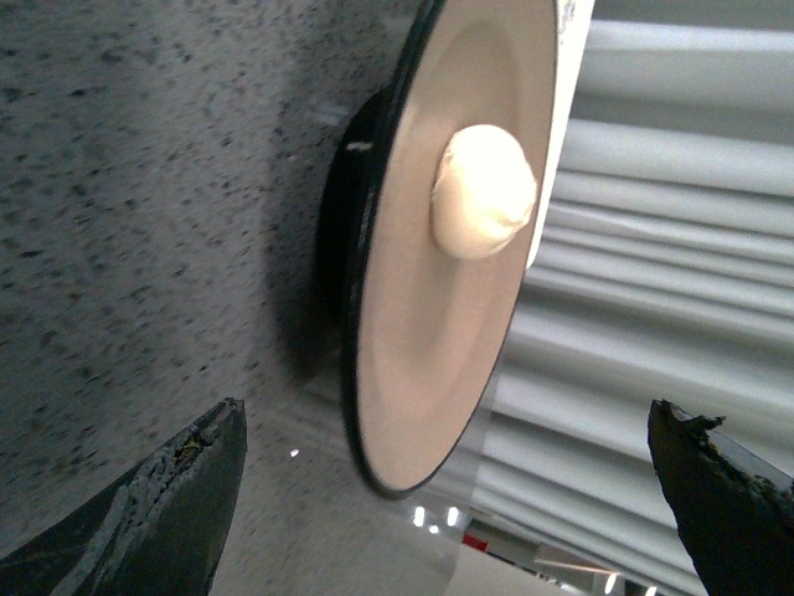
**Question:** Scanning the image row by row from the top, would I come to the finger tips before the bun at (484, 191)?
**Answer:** No.

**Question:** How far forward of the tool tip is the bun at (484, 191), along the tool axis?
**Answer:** 11.6 cm more.

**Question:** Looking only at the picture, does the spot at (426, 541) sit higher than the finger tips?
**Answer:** No.

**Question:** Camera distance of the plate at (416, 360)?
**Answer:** It's 23.7 cm away.

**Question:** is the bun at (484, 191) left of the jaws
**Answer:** No

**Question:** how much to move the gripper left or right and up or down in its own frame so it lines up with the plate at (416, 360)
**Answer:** The gripper should go 0.1 cm right and 7.2 cm down.

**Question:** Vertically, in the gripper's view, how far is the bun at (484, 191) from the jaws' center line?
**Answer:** Estimate: 1.0 cm up.

